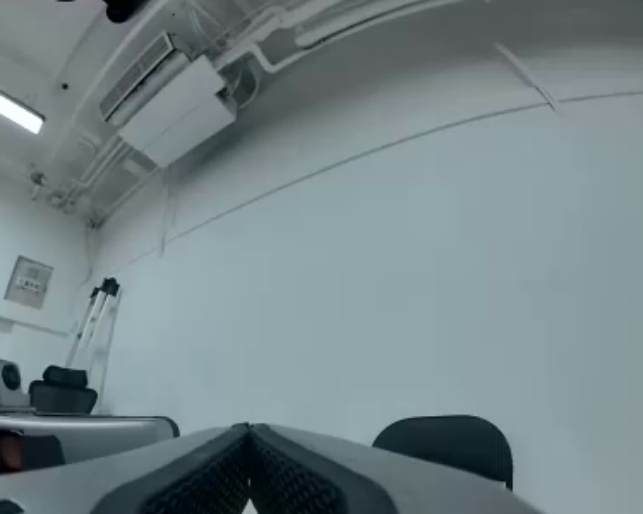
Find the real distance, not the image one, between the spot at column 93, row 233 and the spot at column 407, row 310.
Answer: 10.4 feet
Say whether the spot at column 105, row 400 is located less than 7.9 feet from the camera that shot this.
Answer: Yes
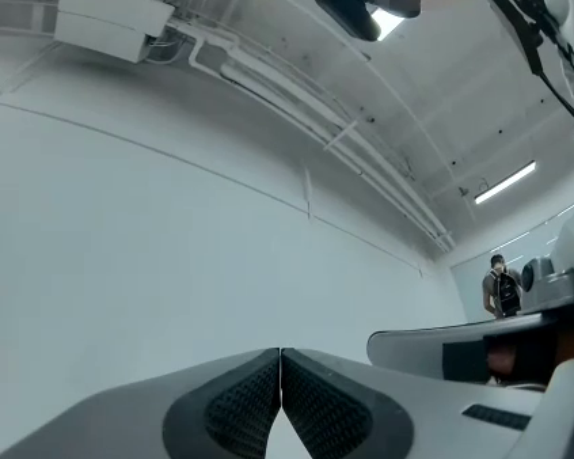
Find the real distance, not the image one, between the spot at column 414, row 272 and the spot at column 375, row 194.
Answer: 4.1 feet
Say whether the spot at column 432, row 304 is located less than 4.6 feet from the camera that shot this.
Answer: No
